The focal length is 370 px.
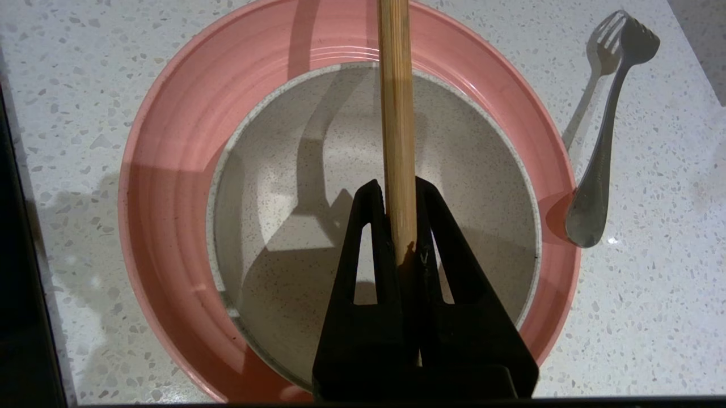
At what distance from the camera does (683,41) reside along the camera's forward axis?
247 mm

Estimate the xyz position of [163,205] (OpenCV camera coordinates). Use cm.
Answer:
(-7.5, -0.1, 14.3)

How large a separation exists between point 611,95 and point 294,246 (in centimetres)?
21.3

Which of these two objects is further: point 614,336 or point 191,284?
point 614,336

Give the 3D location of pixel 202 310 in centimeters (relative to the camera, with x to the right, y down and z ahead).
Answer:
(-5.9, 3.9, 14.1)

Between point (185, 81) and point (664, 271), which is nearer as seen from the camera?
point (185, 81)

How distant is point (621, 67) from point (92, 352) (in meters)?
0.312

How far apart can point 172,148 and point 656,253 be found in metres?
0.254

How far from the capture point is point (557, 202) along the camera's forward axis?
172mm

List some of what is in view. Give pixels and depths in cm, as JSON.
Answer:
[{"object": "pink plate", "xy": [169, 170], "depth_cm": 14.6}, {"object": "cream bowl", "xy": [471, 170], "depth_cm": 15.6}, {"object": "speckled bench", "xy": [73, 85], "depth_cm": 15.3}, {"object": "metal fork", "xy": [606, 142], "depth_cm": 21.3}]

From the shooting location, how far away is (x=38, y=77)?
0.495 feet

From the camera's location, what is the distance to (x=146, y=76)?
0.531ft

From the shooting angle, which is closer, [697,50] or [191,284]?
[191,284]

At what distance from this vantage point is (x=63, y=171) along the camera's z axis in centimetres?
14.7

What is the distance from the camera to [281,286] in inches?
6.09

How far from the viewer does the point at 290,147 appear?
0.156 metres

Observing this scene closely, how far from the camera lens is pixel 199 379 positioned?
0.123 m

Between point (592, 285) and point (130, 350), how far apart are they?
21.7 cm
